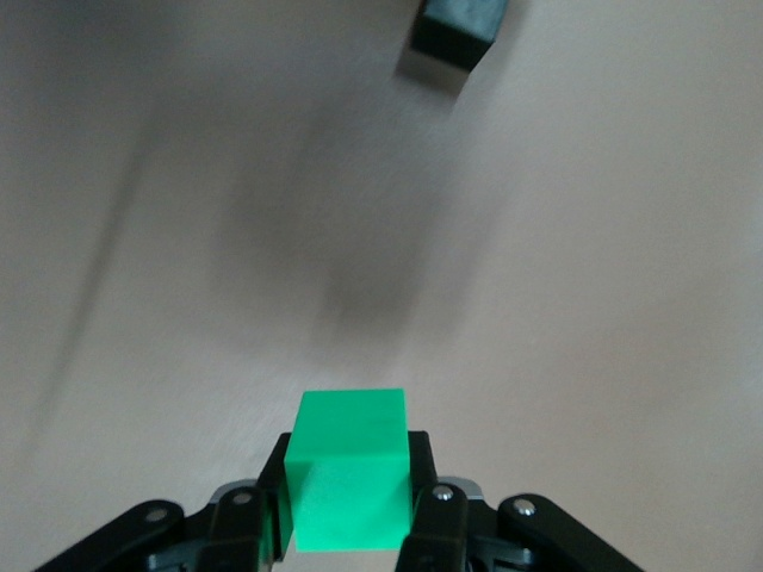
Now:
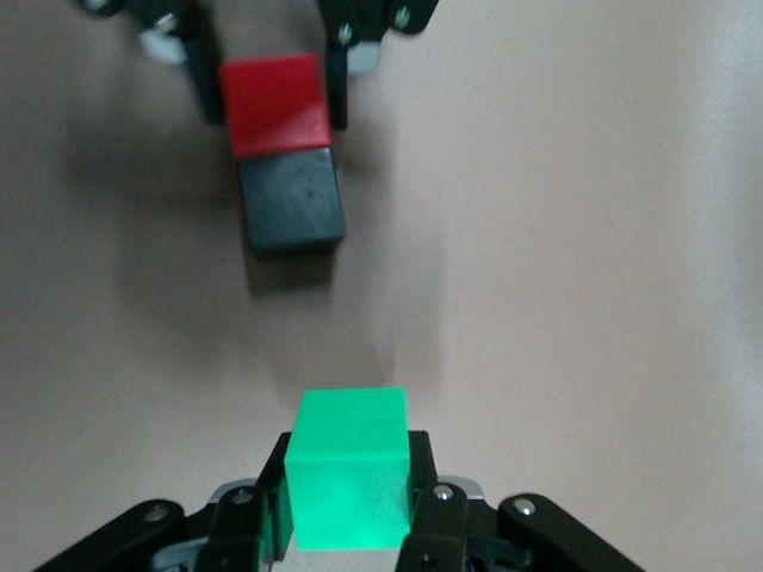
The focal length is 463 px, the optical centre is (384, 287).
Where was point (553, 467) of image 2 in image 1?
[581, 323]
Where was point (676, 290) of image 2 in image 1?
[735, 224]
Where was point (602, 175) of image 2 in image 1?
[709, 105]
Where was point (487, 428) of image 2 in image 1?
[540, 269]
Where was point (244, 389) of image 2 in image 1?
[369, 161]
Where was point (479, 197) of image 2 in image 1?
[601, 84]
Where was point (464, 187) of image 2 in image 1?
[591, 71]
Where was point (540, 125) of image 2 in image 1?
[673, 44]
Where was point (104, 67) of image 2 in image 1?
out of view
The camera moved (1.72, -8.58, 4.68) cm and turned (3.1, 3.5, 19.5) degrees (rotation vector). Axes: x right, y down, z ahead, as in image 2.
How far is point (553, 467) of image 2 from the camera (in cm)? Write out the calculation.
Same point in image 1: (581, 323)
Lens distortion: small
With the camera's turn undone = (581, 323) rotated by (-3.1, -3.5, -19.5) degrees = (554, 285)
Disparity in y = 285 - 467 = -182 px
Pixels from centre = 285 - 287 = -2 px
Depth = (focal length * move down - pixels from centre * move ahead) / disparity = (463 * (-8.58) - (-2) * 4.68) / (-182) = (-3972.54 - (-9.36)) / (-182) = -3963.18 / (-182) = 21.8 cm
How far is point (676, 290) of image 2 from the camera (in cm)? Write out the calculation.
Same point in image 1: (735, 224)
Lens distortion: small
With the camera's turn undone = (735, 224) rotated by (-3.1, -3.5, -19.5) degrees = (655, 148)
Disparity in y = 148 - 290 = -142 px
Pixels from centre = 148 - 287 = -139 px
Depth = (focal length * move down - pixels from centre * move ahead) / disparity = (463 * (-8.58) - (-139) * 4.68) / (-142) = (-3972.54 - (-650.52)) / (-142) = -3322.02 / (-142) = 23.4 cm
